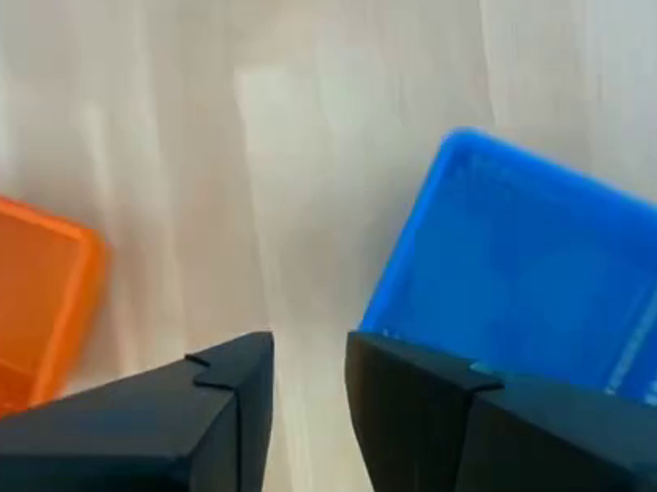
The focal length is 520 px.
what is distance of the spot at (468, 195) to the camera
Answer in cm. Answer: It's roughly 31.1 centimetres from the lens.
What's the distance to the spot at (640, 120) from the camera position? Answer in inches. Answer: The spot at (640, 120) sits about 12.4 inches away.
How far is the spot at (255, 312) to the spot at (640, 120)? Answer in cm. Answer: roughly 24.2 centimetres
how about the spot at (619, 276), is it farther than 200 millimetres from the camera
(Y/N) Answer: Y
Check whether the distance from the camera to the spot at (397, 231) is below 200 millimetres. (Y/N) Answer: N
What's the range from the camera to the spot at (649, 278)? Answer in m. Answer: The spot at (649, 278) sits about 0.301 metres away.
